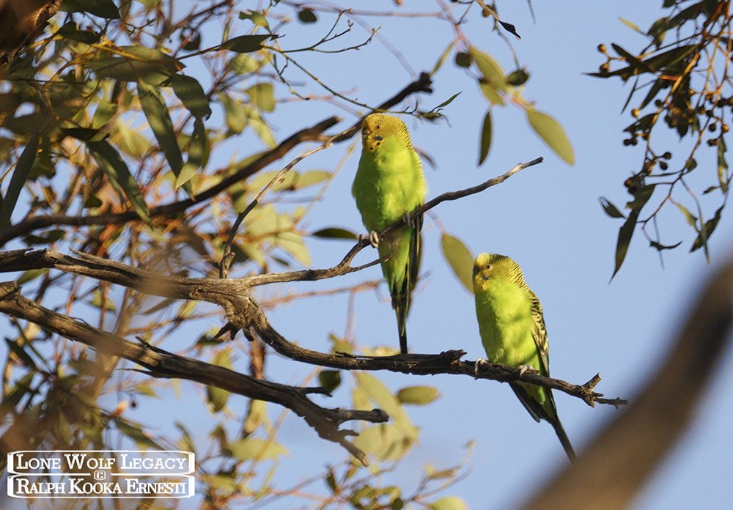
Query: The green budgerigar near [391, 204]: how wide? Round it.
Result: 0.05 m
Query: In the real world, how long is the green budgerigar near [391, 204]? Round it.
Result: 0.19 m
